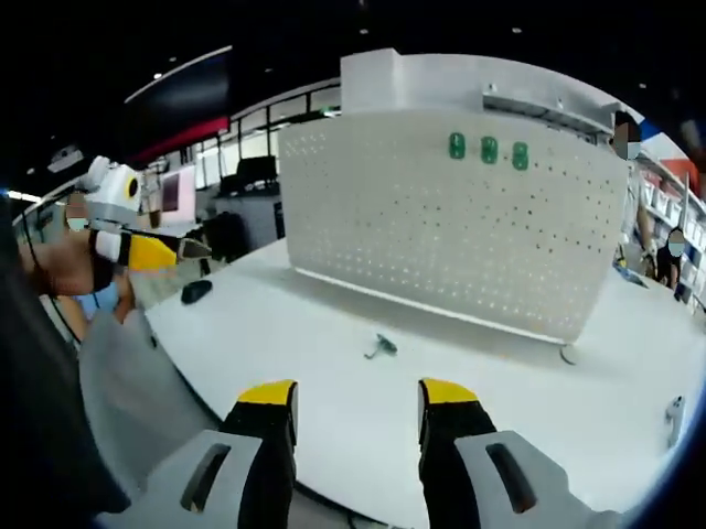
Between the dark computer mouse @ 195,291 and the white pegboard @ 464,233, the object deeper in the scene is the dark computer mouse.
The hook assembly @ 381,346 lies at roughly 15 inches from the camera.
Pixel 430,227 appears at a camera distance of 15 inches.
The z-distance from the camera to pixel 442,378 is 12 inches.
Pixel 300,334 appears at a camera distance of 16 inches.
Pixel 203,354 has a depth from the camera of 13 inches.
